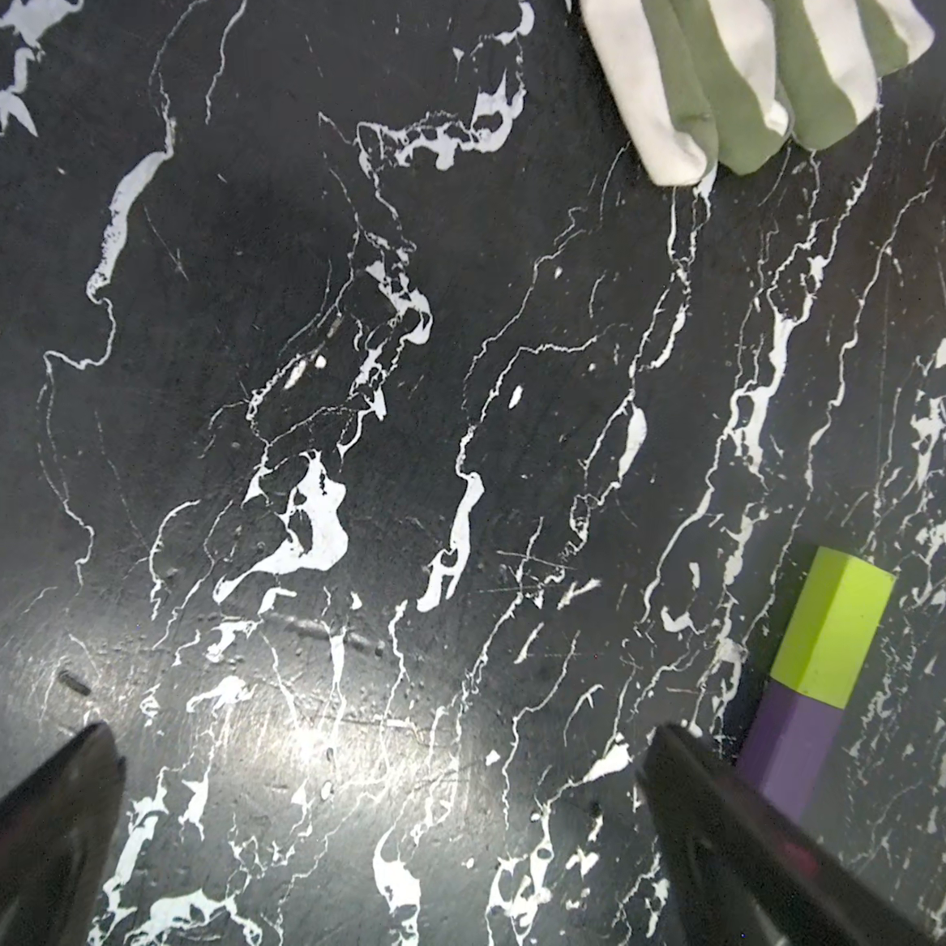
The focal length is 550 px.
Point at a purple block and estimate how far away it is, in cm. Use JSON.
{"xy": [795, 728], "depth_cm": 23.5}
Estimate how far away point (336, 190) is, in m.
0.184
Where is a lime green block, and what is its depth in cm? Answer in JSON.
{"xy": [844, 596], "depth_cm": 23.4}
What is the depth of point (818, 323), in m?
0.235
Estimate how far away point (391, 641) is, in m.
0.204
